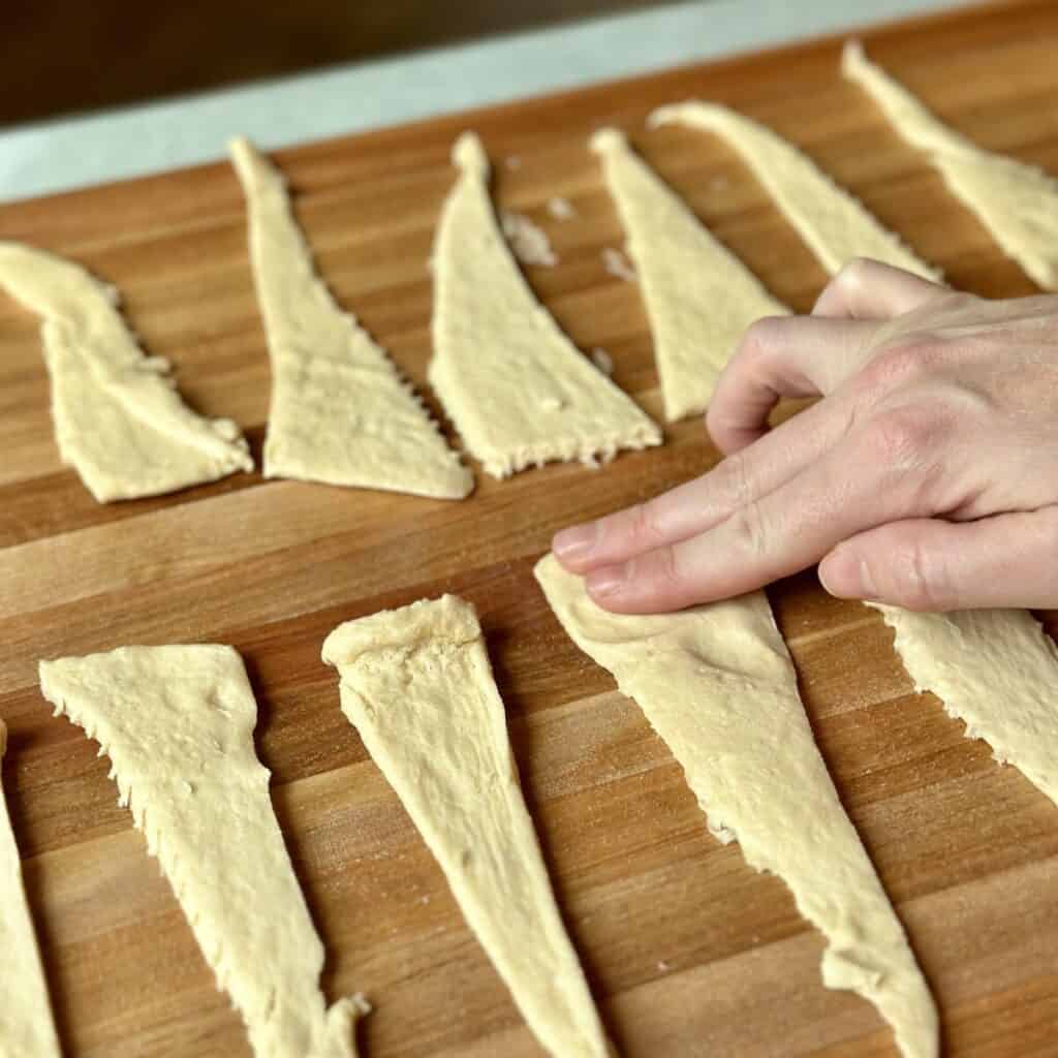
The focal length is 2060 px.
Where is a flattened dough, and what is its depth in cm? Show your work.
Location: (333, 370)
Endpoints: (230, 145), (396, 491)
Size in the image = √((396 - 230)² + (491 - 145)²) = 384 px
Real size ≈ 10.5 cm
Depth = focal length · real size / size in the image = 2060 · 10.5 / 384 = 56.3 cm
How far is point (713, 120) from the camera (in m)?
0.663
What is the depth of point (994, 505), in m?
0.468
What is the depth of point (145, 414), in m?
0.555
